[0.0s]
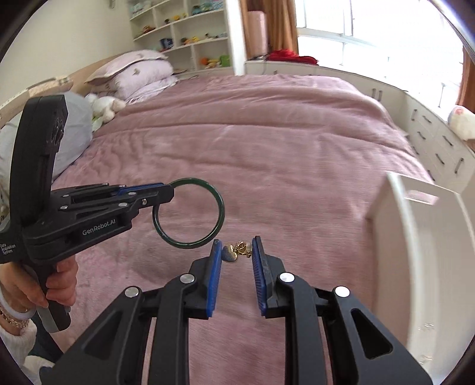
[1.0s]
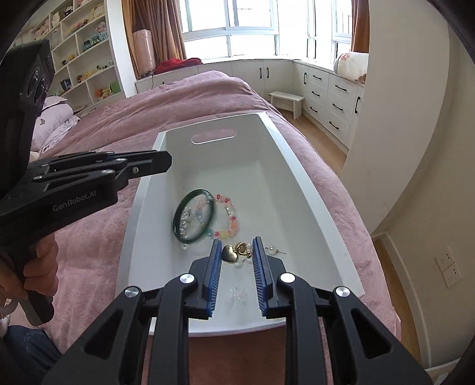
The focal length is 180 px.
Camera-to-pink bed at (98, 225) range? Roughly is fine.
From where the picture was taken, the pink bed at (98, 225) is about 273 mm away.
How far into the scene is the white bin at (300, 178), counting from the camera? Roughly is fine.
Measured from the camera, the white bin at (300, 178) is 170 mm away.
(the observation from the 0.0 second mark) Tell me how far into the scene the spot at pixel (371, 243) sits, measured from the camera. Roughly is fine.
The camera is separated from the spot at pixel (371, 243) by 213 mm.
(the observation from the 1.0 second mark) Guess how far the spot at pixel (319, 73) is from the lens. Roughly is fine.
The spot at pixel (319, 73) lies at roughly 1215 mm from the camera.
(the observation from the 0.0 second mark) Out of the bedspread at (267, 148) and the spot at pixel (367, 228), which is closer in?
The bedspread at (267, 148) and the spot at pixel (367, 228) differ in depth, and the closer of them is the spot at pixel (367, 228).
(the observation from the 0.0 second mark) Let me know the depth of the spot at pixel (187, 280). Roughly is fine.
From the look of it, the spot at pixel (187, 280) is 75 mm from the camera.
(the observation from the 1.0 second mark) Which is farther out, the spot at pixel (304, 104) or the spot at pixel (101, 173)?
As for the spot at pixel (304, 104) and the spot at pixel (101, 173), the farther away is the spot at pixel (304, 104).
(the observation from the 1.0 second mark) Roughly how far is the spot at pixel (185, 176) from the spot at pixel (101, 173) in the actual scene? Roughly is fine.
The Euclidean distance from the spot at pixel (185, 176) to the spot at pixel (101, 173) measures 254 mm.
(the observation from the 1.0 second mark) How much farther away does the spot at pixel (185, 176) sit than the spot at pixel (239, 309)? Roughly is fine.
Compared with the spot at pixel (239, 309), the spot at pixel (185, 176) is farther from the lens by 150 mm.
